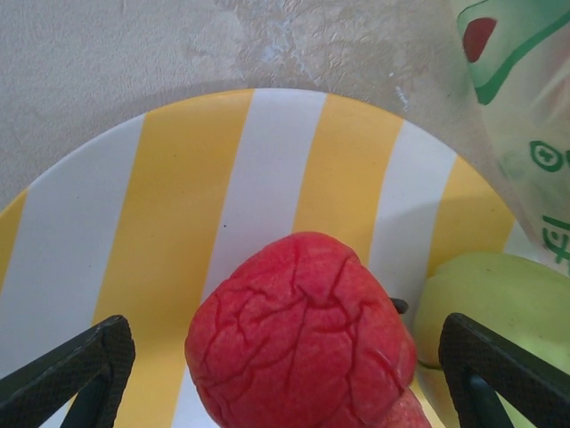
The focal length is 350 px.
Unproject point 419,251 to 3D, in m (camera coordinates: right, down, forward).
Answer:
(0.061, 0.018, 0.152)

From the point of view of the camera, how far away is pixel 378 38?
16.2cm

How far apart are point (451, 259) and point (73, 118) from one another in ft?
0.512

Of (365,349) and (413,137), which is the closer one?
(365,349)

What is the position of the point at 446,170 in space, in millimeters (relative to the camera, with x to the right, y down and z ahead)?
(73, -18, 153)

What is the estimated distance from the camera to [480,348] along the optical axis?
2.92 inches

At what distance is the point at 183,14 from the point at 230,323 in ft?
0.410

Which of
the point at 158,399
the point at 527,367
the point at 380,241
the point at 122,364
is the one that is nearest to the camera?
the point at 527,367

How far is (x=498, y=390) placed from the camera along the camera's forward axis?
69 millimetres

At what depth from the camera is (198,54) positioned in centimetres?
14.2

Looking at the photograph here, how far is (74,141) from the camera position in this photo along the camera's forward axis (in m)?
0.128

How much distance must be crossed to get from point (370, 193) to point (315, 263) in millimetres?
70

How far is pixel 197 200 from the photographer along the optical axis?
131 mm

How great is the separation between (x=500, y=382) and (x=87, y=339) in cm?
8.7

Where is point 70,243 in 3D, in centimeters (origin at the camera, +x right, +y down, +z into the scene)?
(-7.1, 1.1, 11.6)

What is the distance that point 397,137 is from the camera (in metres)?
0.148

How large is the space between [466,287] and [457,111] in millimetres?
96

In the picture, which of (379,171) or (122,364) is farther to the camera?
(379,171)

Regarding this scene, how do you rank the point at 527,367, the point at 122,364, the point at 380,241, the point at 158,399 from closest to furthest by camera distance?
the point at 527,367 < the point at 122,364 < the point at 158,399 < the point at 380,241

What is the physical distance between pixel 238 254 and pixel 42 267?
6.6 cm

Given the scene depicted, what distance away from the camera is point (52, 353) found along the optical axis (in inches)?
2.78

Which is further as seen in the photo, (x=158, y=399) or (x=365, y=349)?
(x=158, y=399)

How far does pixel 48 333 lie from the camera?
0.113 m
